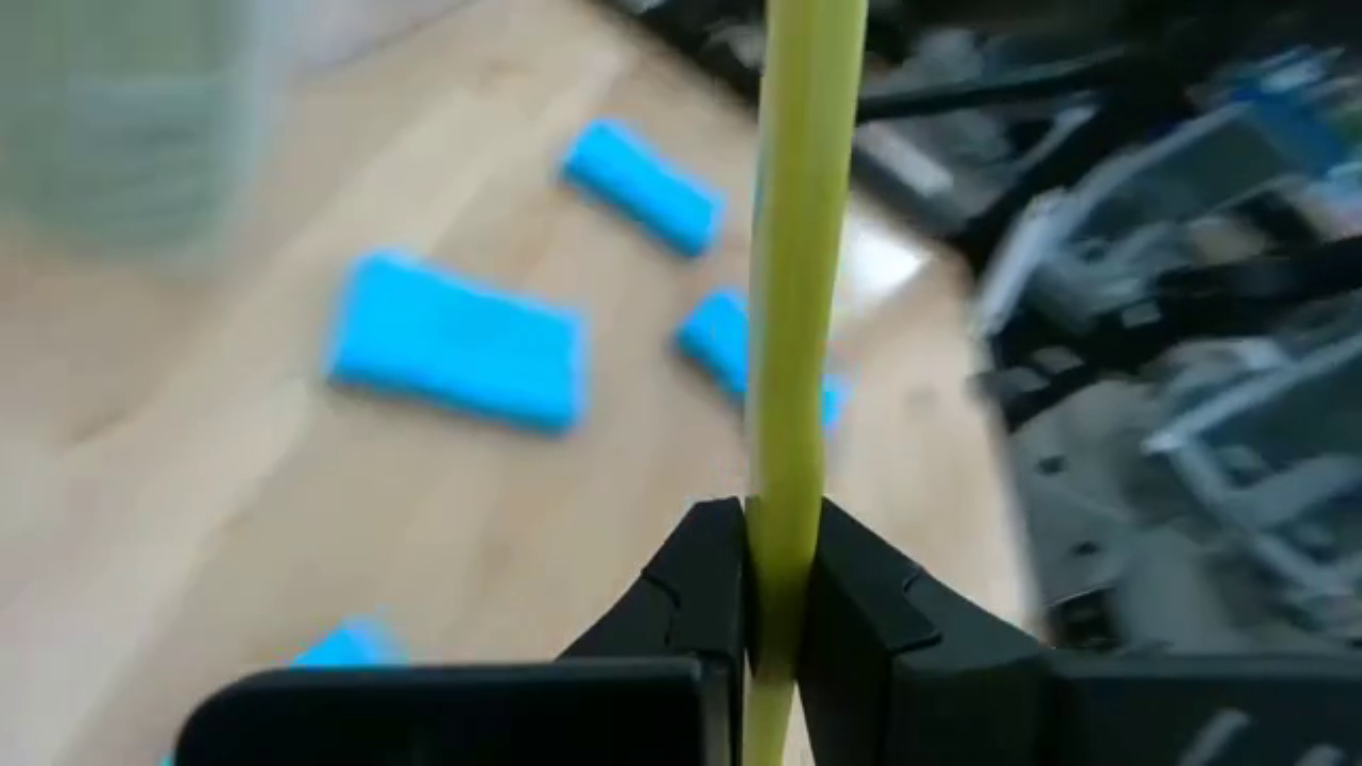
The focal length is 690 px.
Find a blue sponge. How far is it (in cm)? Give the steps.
Location: (618, 169)
Edges: (577, 140), (717, 232)
Size in pixels = √((717 − 577)² + (232 − 140)²) = 168 px
True size ≈ 10.8 cm
Distance from the camera = focal length × true size ÷ size in pixels = 690 × 10.8 ÷ 168 = 44.4 cm
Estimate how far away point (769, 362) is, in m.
0.072
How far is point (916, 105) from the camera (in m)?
0.634
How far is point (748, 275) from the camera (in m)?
0.484
